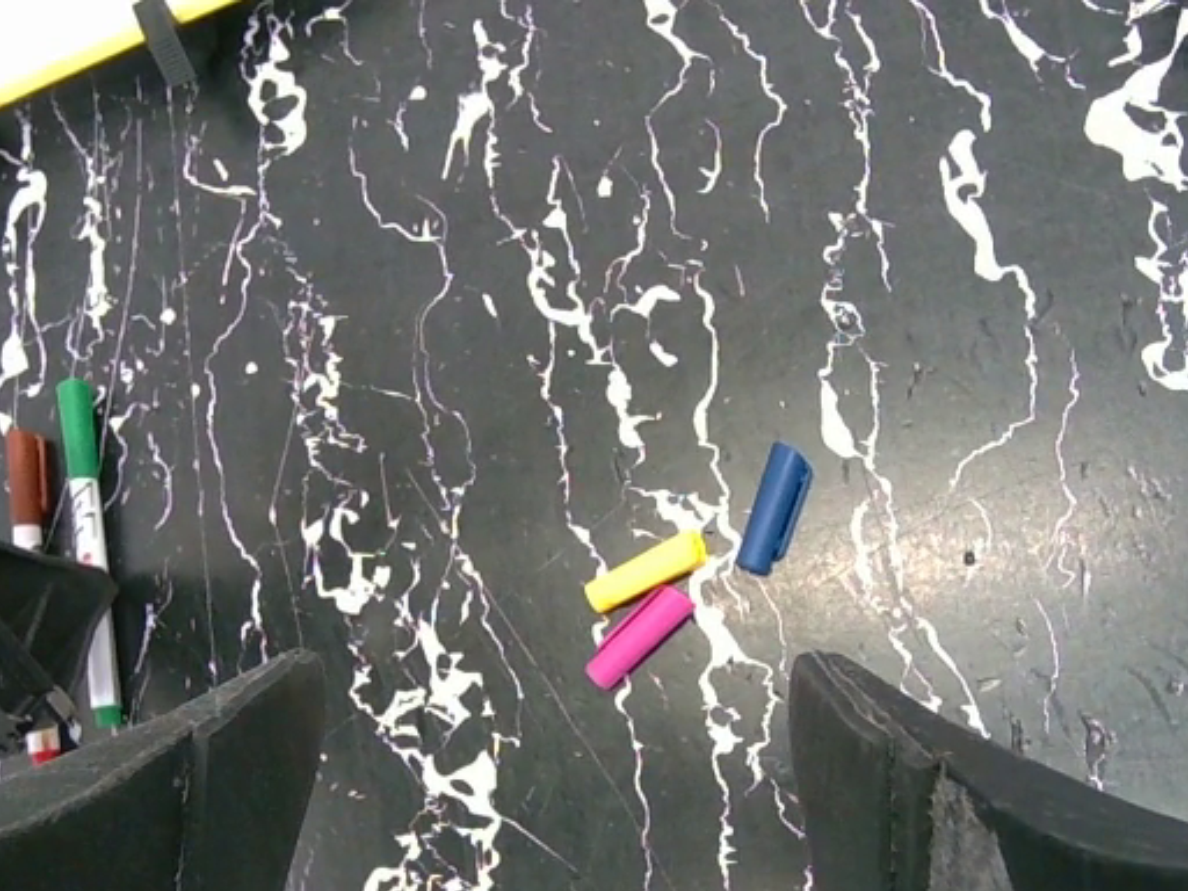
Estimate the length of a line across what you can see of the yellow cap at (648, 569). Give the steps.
True size: about 4.3 cm
Edges: (588, 600), (704, 542)
Apparent size = sqrt((704 - 588)^2 + (600 - 542)^2) = 130 px
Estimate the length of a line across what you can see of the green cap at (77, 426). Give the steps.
True size: about 4.2 cm
Edges: (74, 378), (81, 478)
Apparent size = sqrt((81 - 74)^2 + (478 - 378)^2) = 100 px
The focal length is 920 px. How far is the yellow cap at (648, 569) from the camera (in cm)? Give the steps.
Distance from the camera = focal length * true size / apparent size = 920 * 4.3 / 130 = 30.4 cm
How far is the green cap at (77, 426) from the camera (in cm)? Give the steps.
Distance from the camera = focal length * true size / apparent size = 920 * 4.2 / 100 = 38.6 cm
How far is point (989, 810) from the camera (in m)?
0.08
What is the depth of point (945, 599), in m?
0.28
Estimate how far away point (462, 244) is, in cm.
34.2
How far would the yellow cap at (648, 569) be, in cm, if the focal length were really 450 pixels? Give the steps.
Distance from the camera = focal length * true size / apparent size = 450 * 4.3 / 130 = 14.9 cm
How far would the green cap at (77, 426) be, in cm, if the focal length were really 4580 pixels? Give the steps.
Distance from the camera = focal length * true size / apparent size = 4580 * 4.2 / 100 = 192.4 cm
